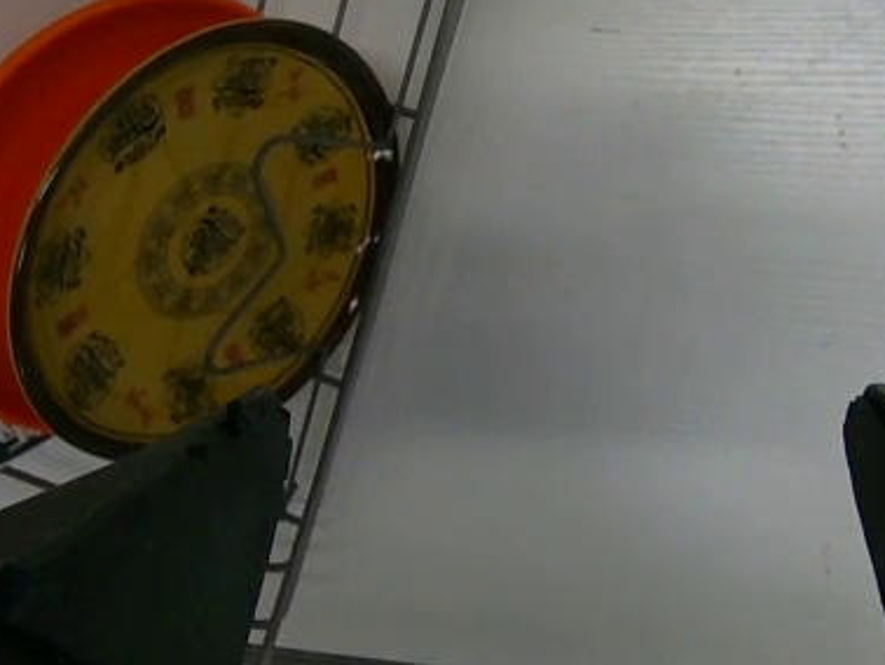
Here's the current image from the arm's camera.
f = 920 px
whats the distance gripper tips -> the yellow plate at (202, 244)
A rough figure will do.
19 centimeters
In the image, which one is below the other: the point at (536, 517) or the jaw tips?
the point at (536, 517)
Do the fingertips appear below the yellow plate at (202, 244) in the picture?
yes
